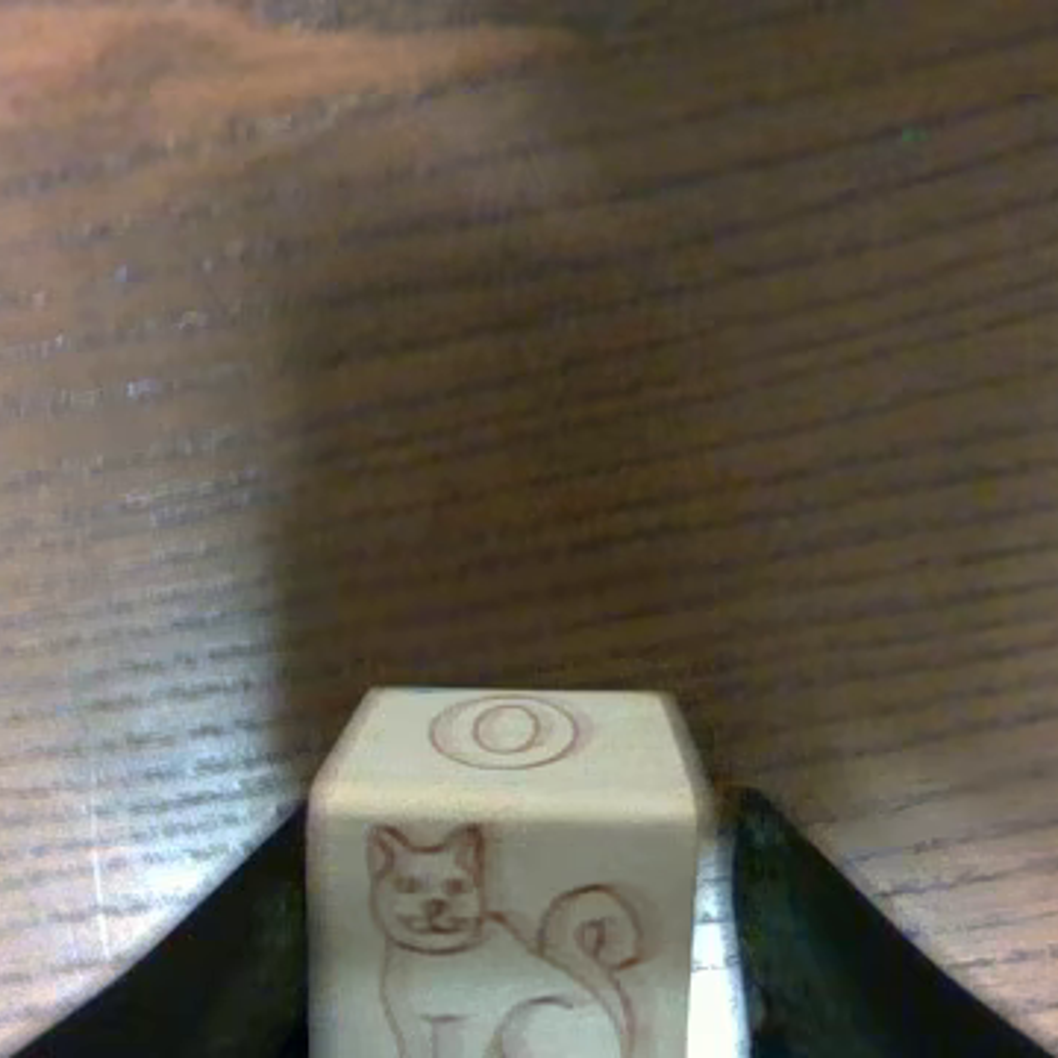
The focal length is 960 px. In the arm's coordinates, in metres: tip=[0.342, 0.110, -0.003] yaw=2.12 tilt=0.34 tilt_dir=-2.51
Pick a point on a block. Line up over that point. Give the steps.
Block: pixel (509, 803)
Spot straight below the gripper: (515, 875)
Offset right in the image: about 0.000 m
Offset up in the image: about 0.015 m
Image right, in the arm's axes = (cos(yaw), sin(yaw)) = (cos(2.12), sin(2.12)) = (-0.522, 0.853)
Image up, in the arm's axes = (-sin(yaw), cos(yaw)) = (-0.853, -0.522)
Move = offset right * image right + offset up * image up = 0.000 * (-0.522, 0.853) + 0.015 * (-0.853, -0.522) = (-0.013, -0.008) m
Target = tip + move = (0.342, 0.110) + (-0.013, -0.008) = (0.329, 0.102) m
Distance to move = sqrt((-0.013)^2 + (-0.008)^2) = 0.015 m
Already lined up (within 0.02 m)? 0.015 < 0.02, so yes
